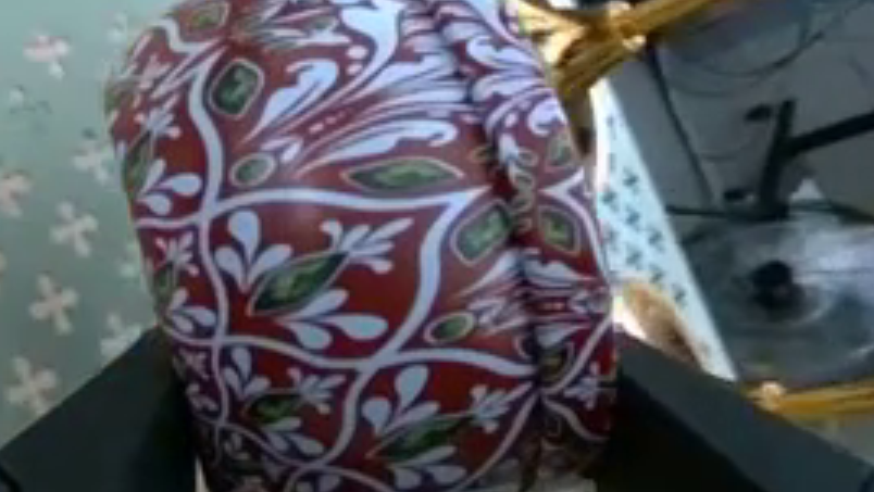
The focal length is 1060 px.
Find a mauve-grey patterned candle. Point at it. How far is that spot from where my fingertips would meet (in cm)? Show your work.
Where the fingertips would meet: at (408, 378), depth ≈ 10.9 cm
Mauve-grey patterned candle: at (360, 239), depth ≈ 8.5 cm
Ahead = object depth - fingertip depth = 8.5 - 10.9 = -2.4 cm
Right of the fingertips ≈ -0.6 cm
Down from the fingertips ≈ -1.5 cm
Straight-line distance = sqrt(ahead^2 + right^2 + down^2) = sqrt((-2.4)^2 + (-0.6)^2 + (-1.5)^2) = 2.9 cm
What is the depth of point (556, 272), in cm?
8.7
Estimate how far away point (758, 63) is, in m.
3.063
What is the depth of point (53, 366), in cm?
13.2
